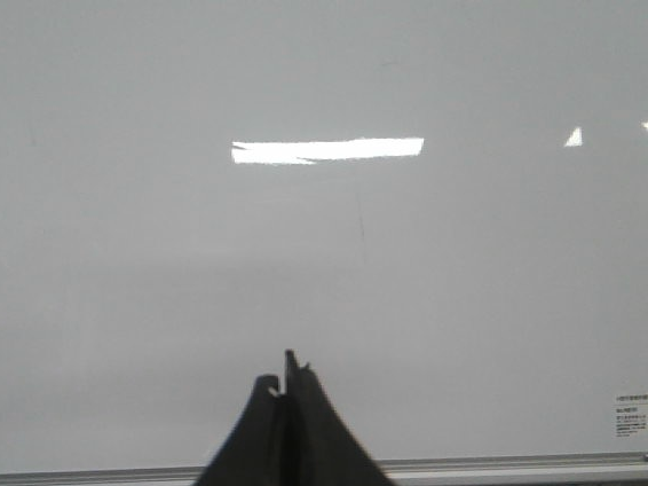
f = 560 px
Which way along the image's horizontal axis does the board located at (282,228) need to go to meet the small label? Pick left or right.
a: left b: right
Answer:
b: right
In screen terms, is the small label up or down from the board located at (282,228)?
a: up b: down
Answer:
b: down
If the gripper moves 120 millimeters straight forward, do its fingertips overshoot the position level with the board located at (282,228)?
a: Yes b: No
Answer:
b: No
